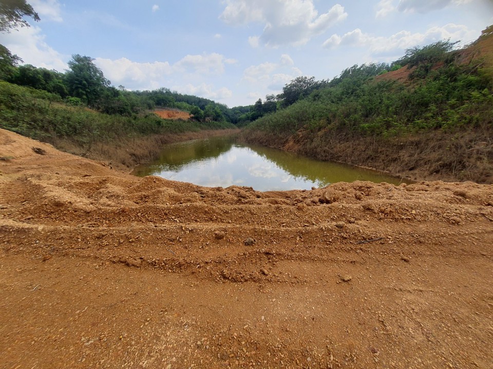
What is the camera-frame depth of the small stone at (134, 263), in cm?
223.4
